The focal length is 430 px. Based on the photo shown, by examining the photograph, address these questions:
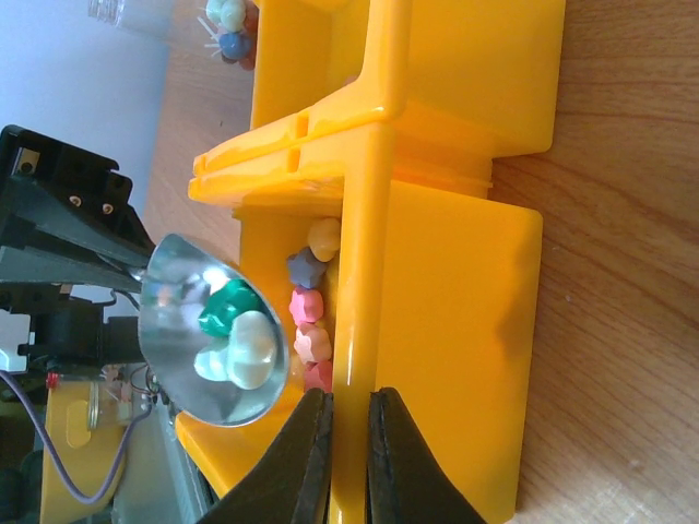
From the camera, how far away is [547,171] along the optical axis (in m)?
0.138

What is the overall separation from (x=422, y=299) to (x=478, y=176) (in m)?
0.063

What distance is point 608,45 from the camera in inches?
4.90

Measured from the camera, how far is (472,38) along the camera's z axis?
11.2cm

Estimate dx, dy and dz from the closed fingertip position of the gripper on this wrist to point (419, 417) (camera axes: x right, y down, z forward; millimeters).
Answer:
(17, 6, 14)

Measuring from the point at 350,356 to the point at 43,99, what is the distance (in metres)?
0.783

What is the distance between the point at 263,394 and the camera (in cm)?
14.0

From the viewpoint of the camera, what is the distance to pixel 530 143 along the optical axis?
133mm

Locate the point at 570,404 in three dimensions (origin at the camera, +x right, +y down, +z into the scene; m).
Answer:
(0.067, 0.043, 0.128)

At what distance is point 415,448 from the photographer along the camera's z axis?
0.068m

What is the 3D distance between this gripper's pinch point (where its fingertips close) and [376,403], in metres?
0.012

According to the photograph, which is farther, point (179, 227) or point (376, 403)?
point (179, 227)

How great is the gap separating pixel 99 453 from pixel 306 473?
2.690 feet

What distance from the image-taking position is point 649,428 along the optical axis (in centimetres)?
11.1

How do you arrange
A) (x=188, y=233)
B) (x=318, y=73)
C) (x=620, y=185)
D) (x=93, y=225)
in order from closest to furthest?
(x=620, y=185) < (x=93, y=225) < (x=318, y=73) < (x=188, y=233)

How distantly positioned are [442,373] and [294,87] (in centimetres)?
18.9

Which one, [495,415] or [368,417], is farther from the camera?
[495,415]

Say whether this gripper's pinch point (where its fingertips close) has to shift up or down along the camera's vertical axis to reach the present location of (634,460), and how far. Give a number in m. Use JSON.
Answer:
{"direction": "down", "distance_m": 0.020}

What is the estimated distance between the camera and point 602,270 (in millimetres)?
123

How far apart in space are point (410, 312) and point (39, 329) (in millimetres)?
536

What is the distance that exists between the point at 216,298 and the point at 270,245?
0.086 meters

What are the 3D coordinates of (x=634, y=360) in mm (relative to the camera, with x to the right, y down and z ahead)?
(77, 27, 115)

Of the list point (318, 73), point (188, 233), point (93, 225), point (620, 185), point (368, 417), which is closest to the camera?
point (368, 417)

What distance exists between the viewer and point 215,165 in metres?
0.172

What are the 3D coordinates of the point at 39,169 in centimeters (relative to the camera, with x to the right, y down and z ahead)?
(-17.3, -5.1, 23.6)

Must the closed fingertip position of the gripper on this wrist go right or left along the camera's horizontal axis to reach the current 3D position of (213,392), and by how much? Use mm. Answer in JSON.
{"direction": "left", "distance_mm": 53}
